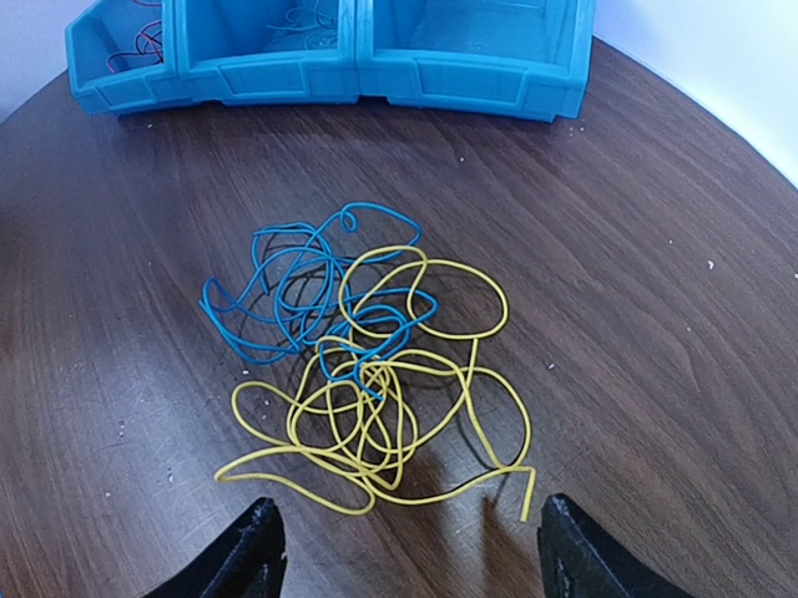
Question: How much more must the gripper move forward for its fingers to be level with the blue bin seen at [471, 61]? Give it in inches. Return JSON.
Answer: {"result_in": 8.6}

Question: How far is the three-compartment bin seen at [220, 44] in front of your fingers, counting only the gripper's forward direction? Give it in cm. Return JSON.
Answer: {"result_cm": 29.8}

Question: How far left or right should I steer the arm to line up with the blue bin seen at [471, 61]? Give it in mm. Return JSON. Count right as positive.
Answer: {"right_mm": 41}

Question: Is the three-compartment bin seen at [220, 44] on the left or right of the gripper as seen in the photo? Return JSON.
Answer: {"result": "left"}

